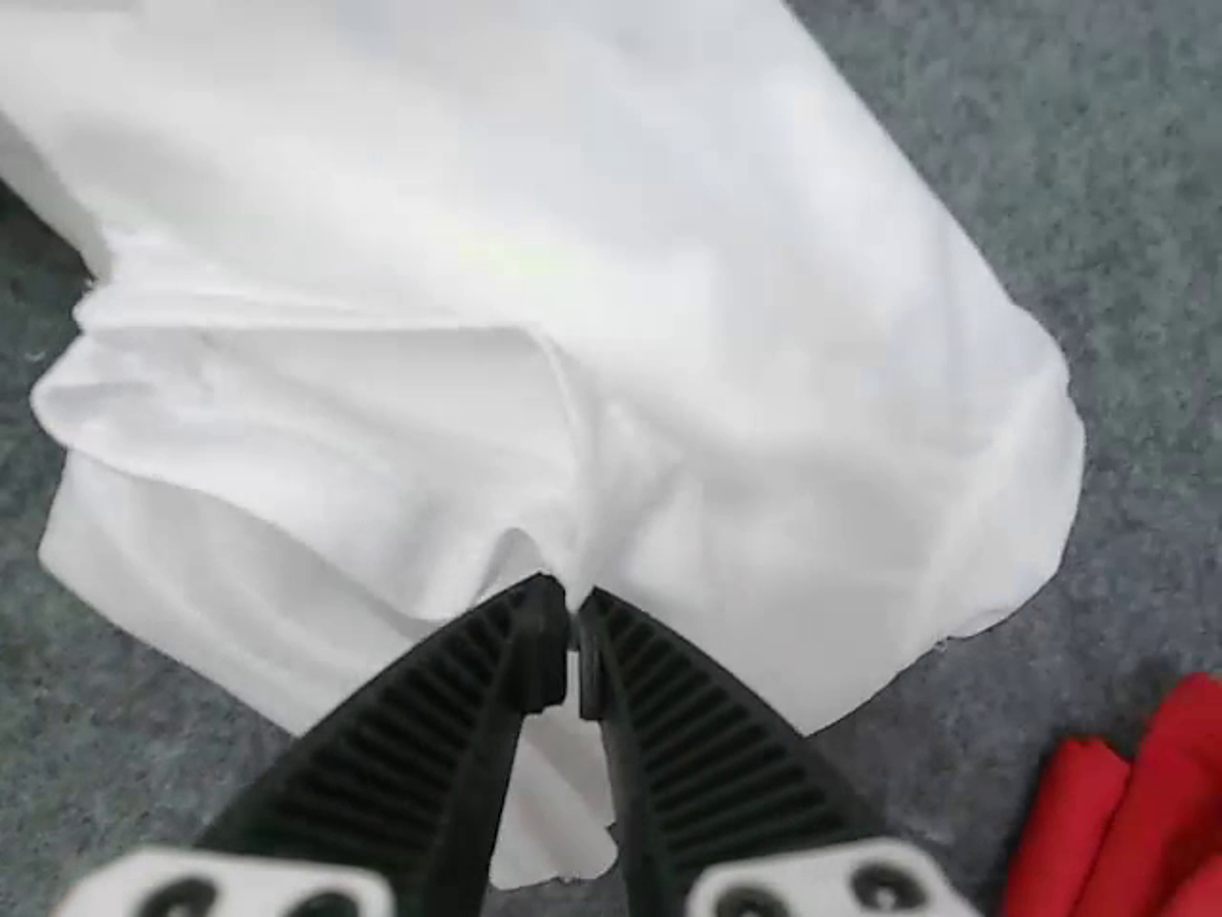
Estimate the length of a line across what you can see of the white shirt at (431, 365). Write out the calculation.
Physical span: about 19.1 cm
Edges: (54, 365), (1064, 365)
Span in pixels = 1064 - 54 = 1010 px
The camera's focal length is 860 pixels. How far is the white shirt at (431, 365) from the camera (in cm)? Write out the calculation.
Depth = focal length * physical span / span in pixels = 860 * 19.1 / 1010 = 16.3 cm
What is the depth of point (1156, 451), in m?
0.23
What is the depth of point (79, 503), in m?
0.14
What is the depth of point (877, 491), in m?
0.17
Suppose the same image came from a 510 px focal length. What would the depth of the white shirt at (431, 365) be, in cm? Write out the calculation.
Depth = focal length * physical span / span in pixels = 510 * 19.1 / 1010 = 9.6 cm
